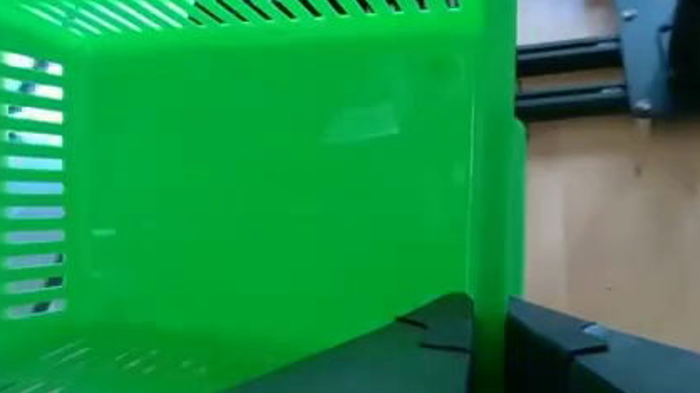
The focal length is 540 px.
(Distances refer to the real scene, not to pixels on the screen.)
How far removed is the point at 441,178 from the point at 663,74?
1.016 ft

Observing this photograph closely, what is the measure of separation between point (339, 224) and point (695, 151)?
12.33 inches

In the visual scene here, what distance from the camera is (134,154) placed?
249 millimetres

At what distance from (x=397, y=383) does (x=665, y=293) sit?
0.346 metres

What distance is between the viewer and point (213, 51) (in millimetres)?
236

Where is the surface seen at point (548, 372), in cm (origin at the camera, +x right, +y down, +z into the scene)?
(2.5, 2.2, 6.4)

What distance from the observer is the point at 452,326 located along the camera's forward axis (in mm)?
72

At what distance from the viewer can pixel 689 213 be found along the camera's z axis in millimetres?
351

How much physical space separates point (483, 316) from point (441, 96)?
129 mm

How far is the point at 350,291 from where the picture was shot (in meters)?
0.204

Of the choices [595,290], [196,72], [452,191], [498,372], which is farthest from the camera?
[595,290]

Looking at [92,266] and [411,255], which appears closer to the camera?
[411,255]

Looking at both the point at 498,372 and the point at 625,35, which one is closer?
the point at 498,372

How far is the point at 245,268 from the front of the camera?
22.2cm

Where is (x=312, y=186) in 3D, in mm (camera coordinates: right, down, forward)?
(-14, -4, 218)

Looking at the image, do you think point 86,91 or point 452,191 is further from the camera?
point 86,91

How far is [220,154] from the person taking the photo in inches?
9.20

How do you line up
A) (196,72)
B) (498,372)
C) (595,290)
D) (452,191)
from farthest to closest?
(595,290), (196,72), (452,191), (498,372)

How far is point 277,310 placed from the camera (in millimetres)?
215

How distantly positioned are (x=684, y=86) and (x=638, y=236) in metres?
0.132

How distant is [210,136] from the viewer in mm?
236

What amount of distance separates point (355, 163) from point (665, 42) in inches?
13.39

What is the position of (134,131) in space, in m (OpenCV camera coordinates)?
(-0.091, -0.028, 0.250)
